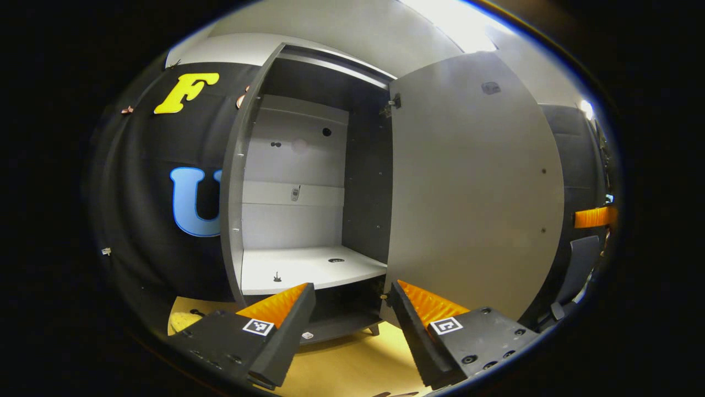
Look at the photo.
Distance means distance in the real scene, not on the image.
1. Please give distance of pixel (389, 232) from pixel (332, 290).
about 0.387 metres
2. Please give distance of pixel (471, 283) from pixel (337, 153).
about 0.614 metres
3. Please give distance of pixel (246, 96) from pixel (301, 258).
about 0.464 metres
4. Estimate the camera's range to pixel (389, 232).
about 0.424 metres
5. From the camera, how far is pixel (337, 153)?
about 0.641 metres
6. Determine whether pixel (301, 258) is positioned farther from the camera than pixel (246, 96).
yes
7. Determine whether pixel (332, 290) is located at a distance greater than 1 metre from the camera.
no
8. Work out how far pixel (291, 302) is from the camera's viewpoint.
about 0.104 metres
